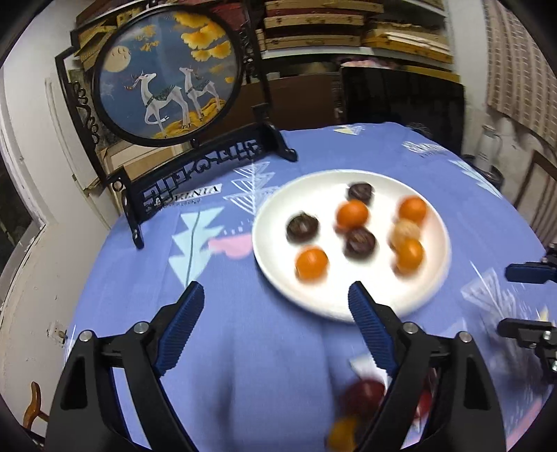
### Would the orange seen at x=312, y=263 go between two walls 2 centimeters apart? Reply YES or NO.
NO

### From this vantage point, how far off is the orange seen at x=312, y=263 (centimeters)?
~21.5 centimeters

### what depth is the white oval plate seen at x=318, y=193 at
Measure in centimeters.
~33.7 centimeters

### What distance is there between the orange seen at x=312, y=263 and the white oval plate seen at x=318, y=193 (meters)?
~0.155 meters

